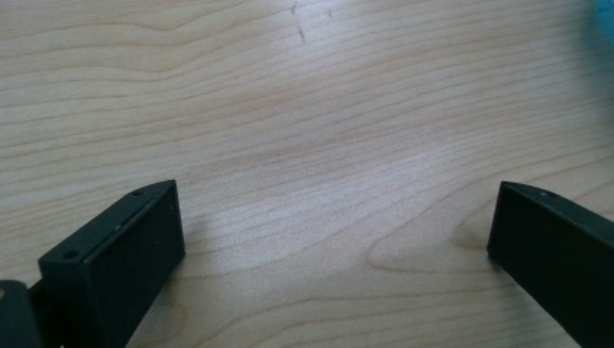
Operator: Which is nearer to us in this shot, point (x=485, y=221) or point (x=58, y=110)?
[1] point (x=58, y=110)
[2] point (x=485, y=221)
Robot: [2]
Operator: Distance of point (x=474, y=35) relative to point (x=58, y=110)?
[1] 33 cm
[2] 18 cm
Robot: [2]
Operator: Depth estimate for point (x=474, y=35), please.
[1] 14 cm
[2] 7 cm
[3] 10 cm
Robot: [1]
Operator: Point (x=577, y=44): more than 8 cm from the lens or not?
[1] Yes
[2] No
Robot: [1]
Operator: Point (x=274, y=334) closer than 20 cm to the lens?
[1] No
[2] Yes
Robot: [2]
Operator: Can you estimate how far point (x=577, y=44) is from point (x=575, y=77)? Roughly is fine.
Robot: 2 cm
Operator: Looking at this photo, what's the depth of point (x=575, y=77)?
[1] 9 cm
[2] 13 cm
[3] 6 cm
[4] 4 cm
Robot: [2]
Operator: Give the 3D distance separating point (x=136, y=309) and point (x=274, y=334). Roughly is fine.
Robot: 4 cm
